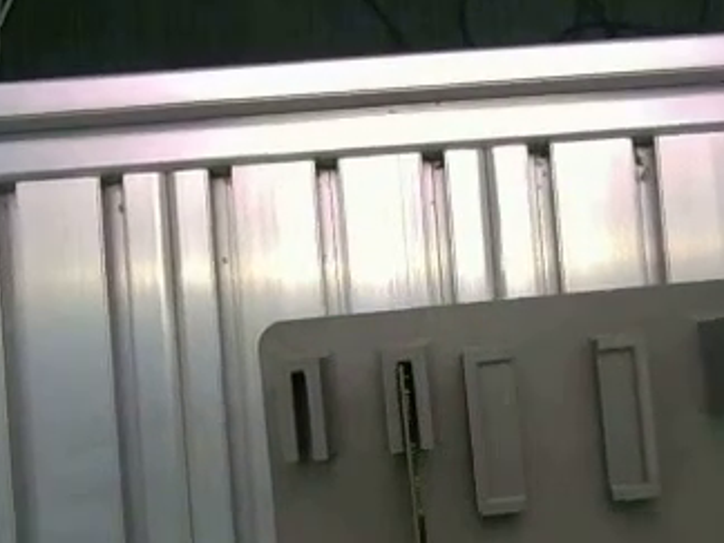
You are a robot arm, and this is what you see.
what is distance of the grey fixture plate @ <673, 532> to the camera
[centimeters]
30.5
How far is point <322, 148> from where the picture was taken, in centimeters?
33.8
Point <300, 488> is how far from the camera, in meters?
0.317
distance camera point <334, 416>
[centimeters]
31.7
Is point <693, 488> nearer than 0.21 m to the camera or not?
no
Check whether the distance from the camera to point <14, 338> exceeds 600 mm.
no
